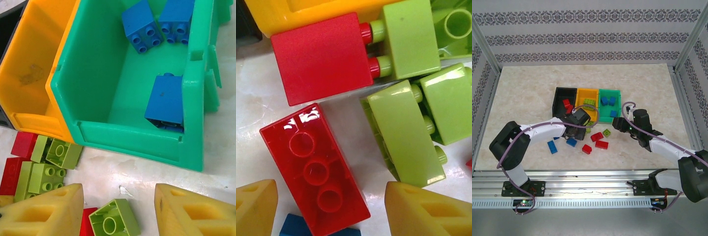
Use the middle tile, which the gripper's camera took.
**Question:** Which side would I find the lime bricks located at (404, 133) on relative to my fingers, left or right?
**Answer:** Right.

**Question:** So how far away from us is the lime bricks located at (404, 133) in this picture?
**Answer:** 3 in.

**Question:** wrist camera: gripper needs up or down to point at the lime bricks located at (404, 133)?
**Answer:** Up.

